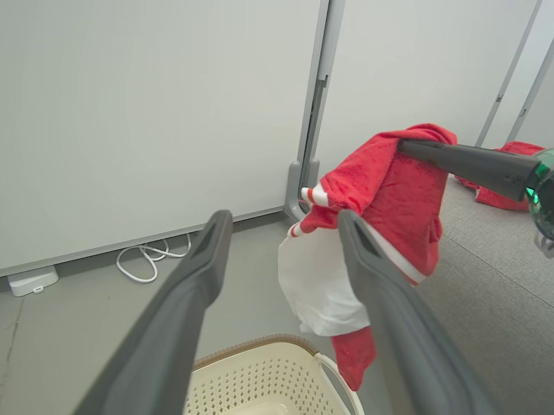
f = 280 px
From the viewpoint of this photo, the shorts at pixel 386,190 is 19.3 cm away.
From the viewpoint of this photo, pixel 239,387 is 47.8 cm away.
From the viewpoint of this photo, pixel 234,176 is 80.8 cm away.
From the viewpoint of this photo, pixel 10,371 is 52.4 cm away.
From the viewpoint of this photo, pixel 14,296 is 66.1 cm away.
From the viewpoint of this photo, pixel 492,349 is 36.1 cm away.
